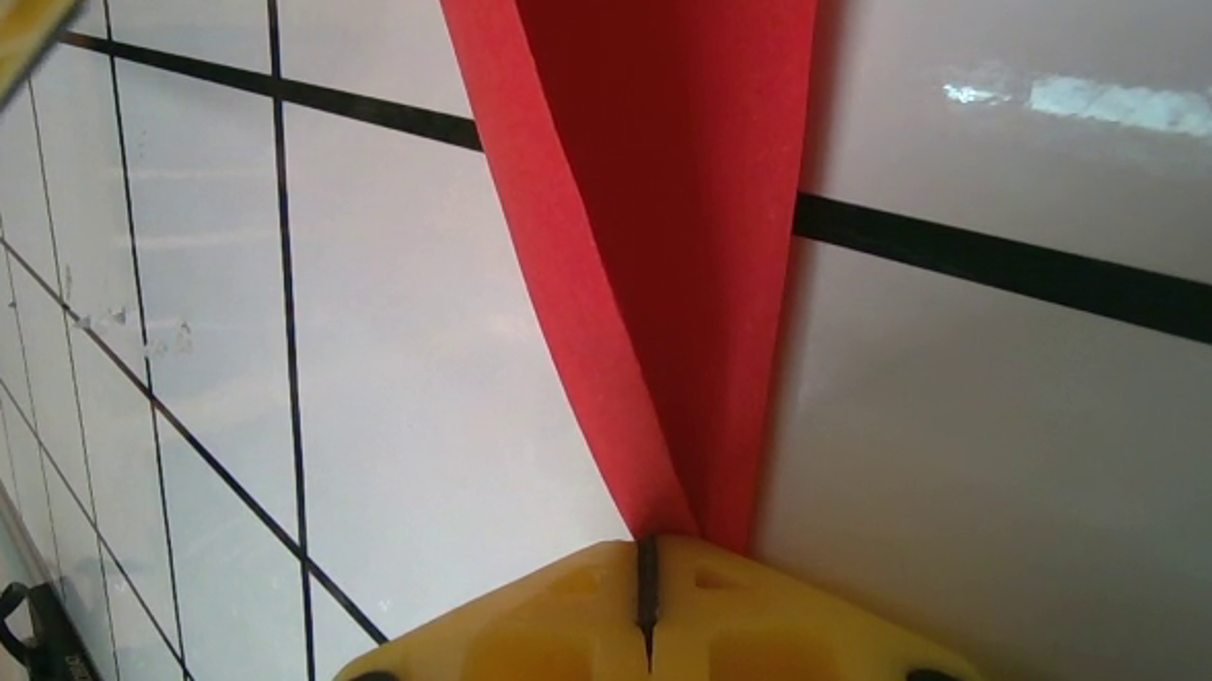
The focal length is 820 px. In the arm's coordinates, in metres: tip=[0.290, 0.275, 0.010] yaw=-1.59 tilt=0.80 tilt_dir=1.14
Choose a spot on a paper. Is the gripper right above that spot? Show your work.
Paper: at (634, 134)
Going straight down, the gripper lands at: (672, 574)
Offset right in the picture ≈ 0.003 m
Offset up in the picture ≈ 0.051 m
Picture right, in the arm's axes = (cos(yaw), sin(yaw)) = (cos(-1.59), sin(-1.59)) = (-0.019, -1.000)
Picture up, in the arm's axes = (-sin(yaw), cos(yaw)) = (1.000, -0.019)
Move = offset right · picture right + offset up · picture up = 0.003 · (-0.019, -1.000) + 0.051 · (1.000, -0.019) = (0.051, -0.004) m
Target = tip + move = (0.290, 0.275) + (0.051, -0.004) = (0.341, 0.271) m
Length of the move = √(0.051² + (-0.004)²) = 0.051 m
Lined up (within 0.02 m)? 0.051 ≥ 0.02, so no
